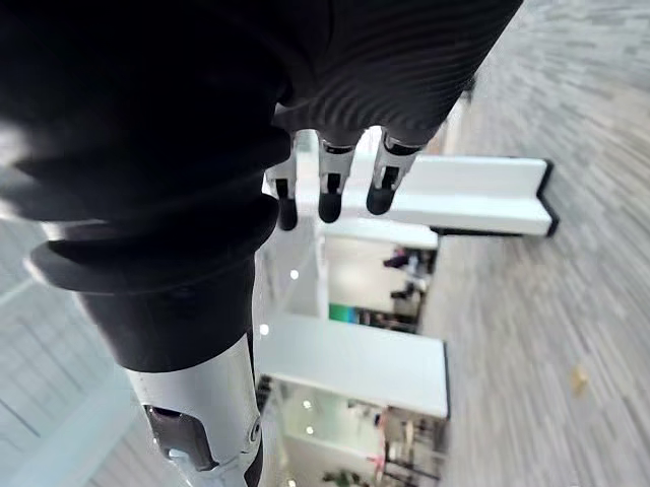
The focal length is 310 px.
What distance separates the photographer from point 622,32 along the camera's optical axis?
945 mm

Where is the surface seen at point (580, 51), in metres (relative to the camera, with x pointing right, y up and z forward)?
(1.022, 0.790, 1.164)

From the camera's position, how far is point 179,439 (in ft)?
0.271

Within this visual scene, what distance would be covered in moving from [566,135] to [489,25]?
1.546 metres

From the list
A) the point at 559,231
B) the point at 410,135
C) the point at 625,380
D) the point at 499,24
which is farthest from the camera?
the point at 559,231

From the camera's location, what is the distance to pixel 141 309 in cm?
6.0

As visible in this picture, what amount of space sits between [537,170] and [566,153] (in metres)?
0.109

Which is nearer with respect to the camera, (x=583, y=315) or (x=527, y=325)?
(x=583, y=315)

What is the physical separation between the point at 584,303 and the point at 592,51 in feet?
2.986

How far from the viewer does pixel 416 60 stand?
66mm

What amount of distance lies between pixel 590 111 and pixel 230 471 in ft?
4.920

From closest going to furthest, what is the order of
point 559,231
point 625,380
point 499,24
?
point 499,24, point 625,380, point 559,231

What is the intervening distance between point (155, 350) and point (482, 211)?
1457mm

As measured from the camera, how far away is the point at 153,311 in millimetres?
61

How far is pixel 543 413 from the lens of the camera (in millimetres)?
1139

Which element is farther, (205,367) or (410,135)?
(410,135)

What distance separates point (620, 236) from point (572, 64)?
2.610 ft

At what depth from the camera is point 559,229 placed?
117.3 cm

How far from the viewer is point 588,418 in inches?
36.46

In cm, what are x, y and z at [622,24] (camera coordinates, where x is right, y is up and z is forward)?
(98.7, 74.4, 94.6)

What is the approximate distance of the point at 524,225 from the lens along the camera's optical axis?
4.110 ft

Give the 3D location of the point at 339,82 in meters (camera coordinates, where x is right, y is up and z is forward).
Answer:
(0.005, 0.041, 0.072)
